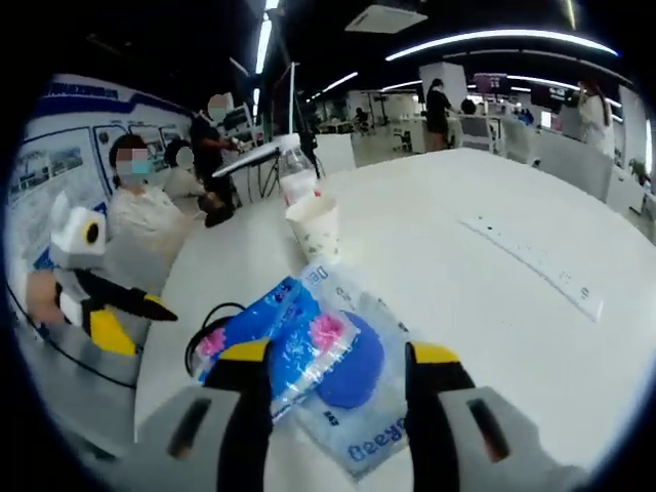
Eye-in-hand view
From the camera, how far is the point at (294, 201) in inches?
12.0 inches.
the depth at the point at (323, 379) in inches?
6.2 inches.
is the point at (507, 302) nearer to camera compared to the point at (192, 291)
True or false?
True.
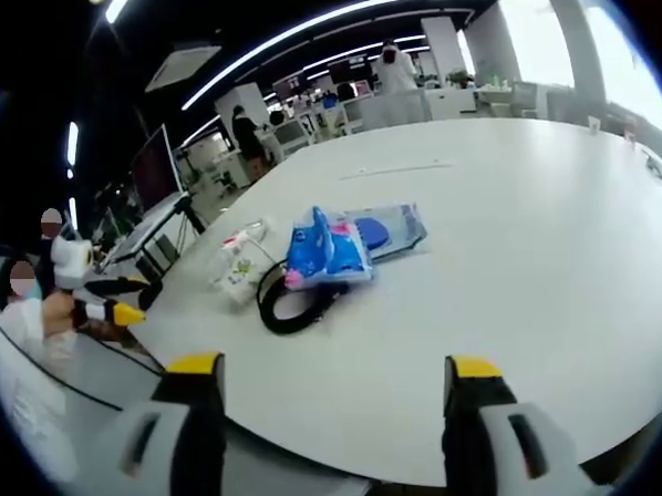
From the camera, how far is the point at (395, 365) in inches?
7.5 inches.
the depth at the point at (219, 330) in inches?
12.1 inches.
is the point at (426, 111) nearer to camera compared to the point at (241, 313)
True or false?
False.
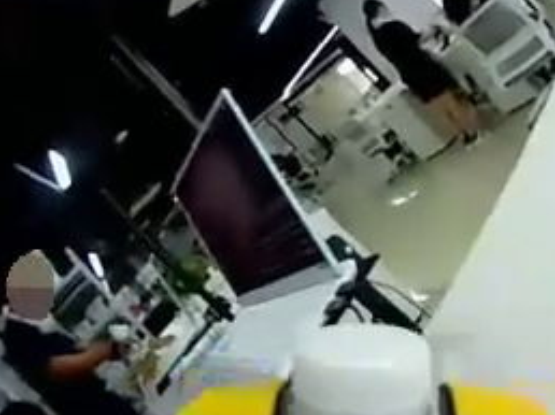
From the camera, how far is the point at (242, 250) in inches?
26.3 inches.
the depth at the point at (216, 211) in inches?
26.5 inches.
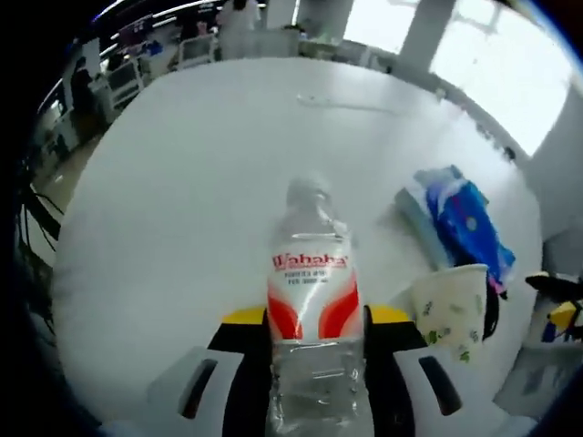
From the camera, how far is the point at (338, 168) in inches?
8.6 inches.
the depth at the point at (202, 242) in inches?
5.6 inches.
